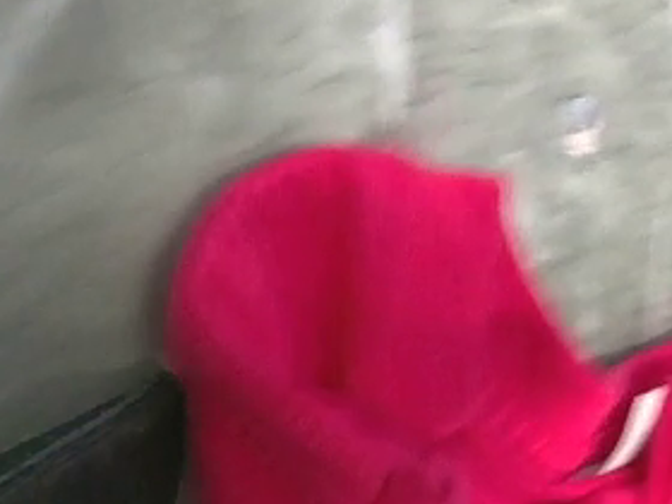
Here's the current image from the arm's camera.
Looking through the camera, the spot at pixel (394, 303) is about 6.5 inches away.
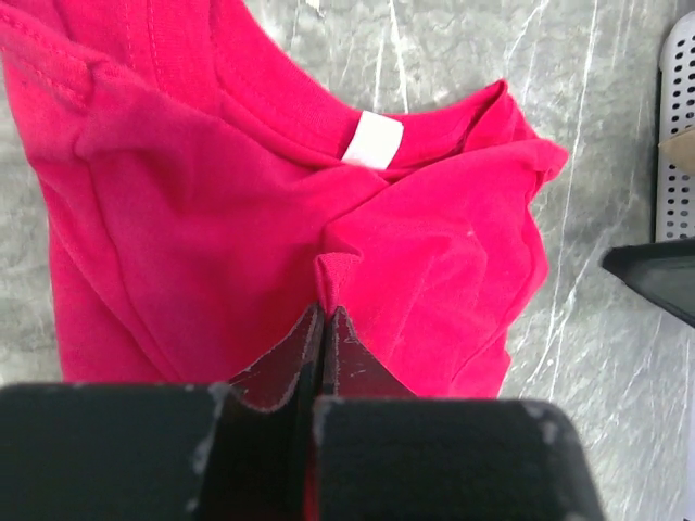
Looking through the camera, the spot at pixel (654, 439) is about 19.9 inches away.
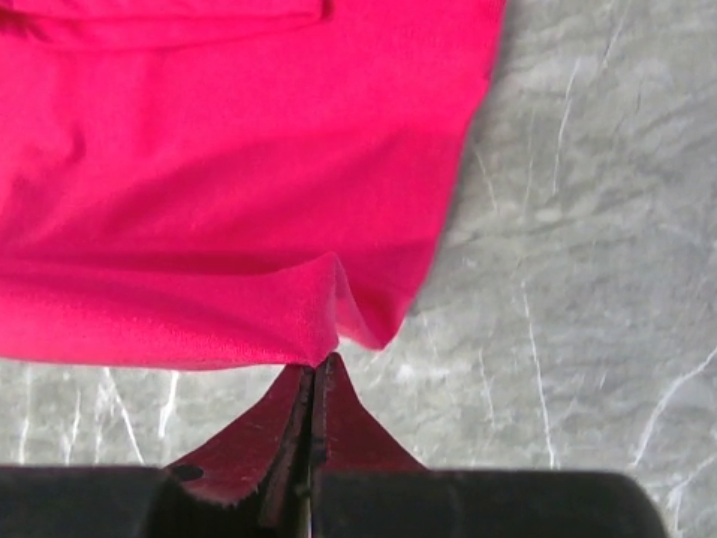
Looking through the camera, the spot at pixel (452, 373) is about 10.3 inches away.
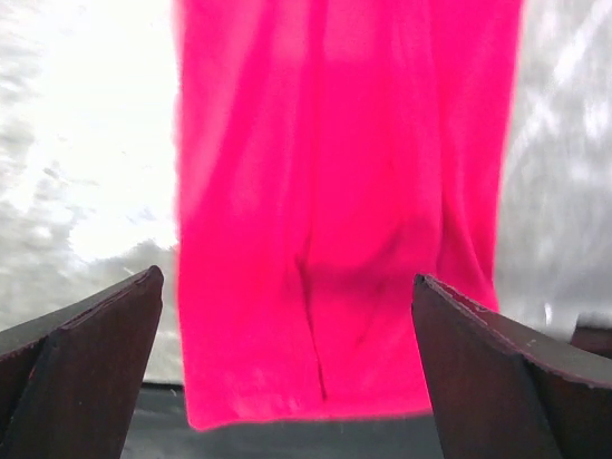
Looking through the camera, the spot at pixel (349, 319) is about 12.0 inches away.
